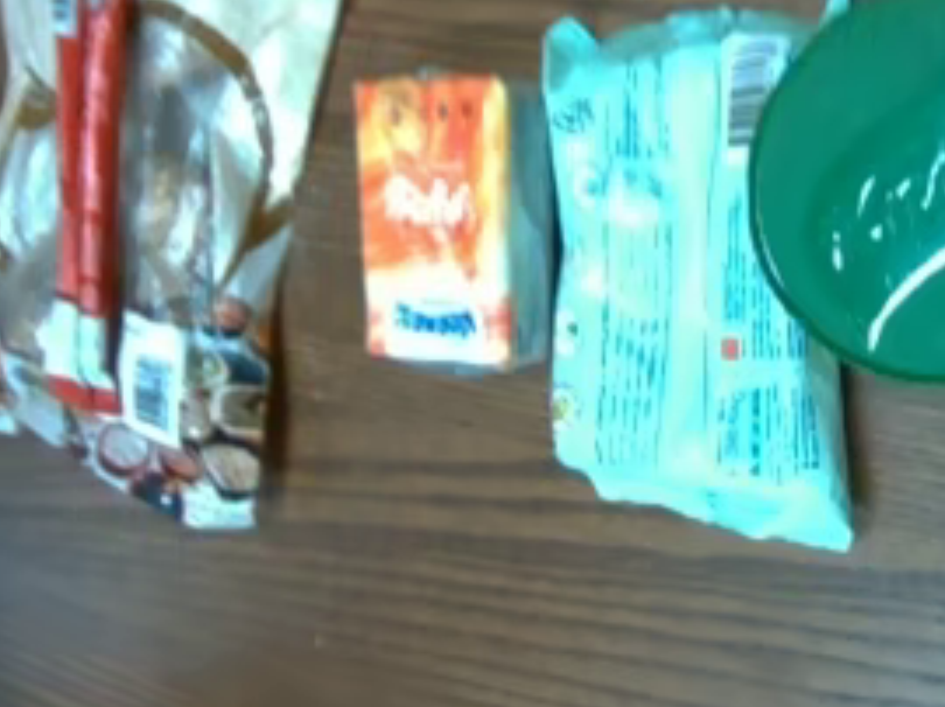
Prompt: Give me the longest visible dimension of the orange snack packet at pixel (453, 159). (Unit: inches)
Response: 3.0 inches

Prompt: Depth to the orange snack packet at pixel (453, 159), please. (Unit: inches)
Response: 11.6 inches

